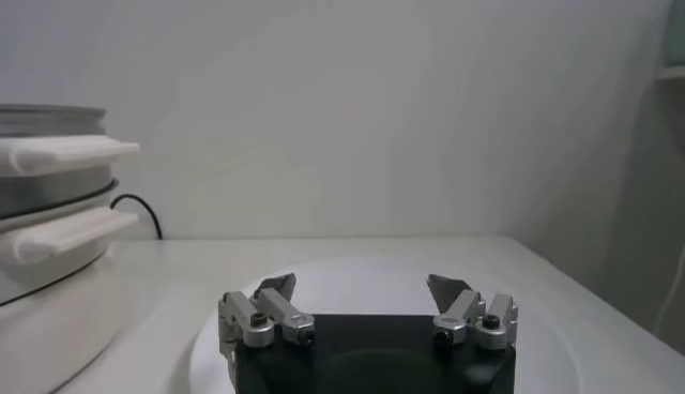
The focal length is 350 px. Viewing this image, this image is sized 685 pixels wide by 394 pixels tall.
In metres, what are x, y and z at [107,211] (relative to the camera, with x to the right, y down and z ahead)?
(-0.208, 0.011, 0.302)

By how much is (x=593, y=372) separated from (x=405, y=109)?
42.6cm

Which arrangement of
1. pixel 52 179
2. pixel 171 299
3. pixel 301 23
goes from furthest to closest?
pixel 301 23 → pixel 171 299 → pixel 52 179

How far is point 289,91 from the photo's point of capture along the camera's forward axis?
1.886 ft

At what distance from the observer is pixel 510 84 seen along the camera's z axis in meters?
0.575

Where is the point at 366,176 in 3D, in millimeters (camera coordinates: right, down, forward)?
(35, -39, 607)

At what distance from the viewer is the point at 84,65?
57.0 centimetres

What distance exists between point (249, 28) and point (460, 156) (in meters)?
0.406

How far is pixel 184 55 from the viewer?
1.853 feet

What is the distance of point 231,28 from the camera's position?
555mm

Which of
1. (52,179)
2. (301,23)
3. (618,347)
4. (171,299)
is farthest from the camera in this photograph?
(301,23)

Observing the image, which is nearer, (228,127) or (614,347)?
(614,347)

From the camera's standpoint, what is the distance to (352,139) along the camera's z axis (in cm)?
59.2

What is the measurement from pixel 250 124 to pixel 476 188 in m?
0.405

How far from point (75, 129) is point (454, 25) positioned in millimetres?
523

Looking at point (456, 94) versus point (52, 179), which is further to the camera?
point (456, 94)

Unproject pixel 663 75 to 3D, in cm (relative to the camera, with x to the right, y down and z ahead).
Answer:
(52.2, -20.3, 57.4)

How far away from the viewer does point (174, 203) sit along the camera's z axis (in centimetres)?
61.8

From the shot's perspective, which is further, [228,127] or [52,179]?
[228,127]

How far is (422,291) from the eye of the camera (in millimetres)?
434

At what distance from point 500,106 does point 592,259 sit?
34.4cm

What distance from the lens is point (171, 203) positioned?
0.618 m

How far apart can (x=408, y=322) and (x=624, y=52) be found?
2.168 feet
